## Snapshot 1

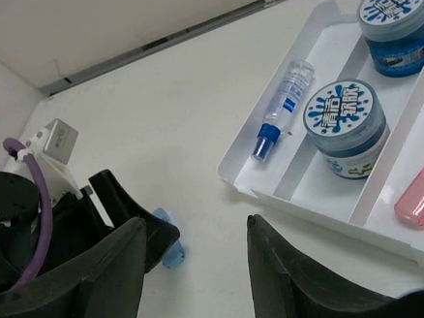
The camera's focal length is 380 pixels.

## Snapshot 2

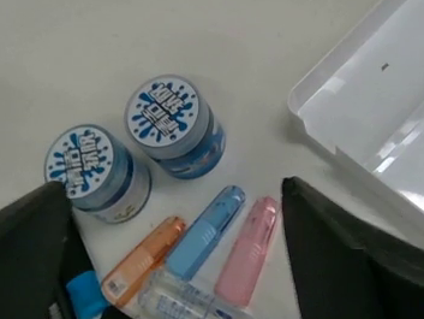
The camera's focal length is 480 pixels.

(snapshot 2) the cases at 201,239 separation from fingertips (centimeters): 22.9
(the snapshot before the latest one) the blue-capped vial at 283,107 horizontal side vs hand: right
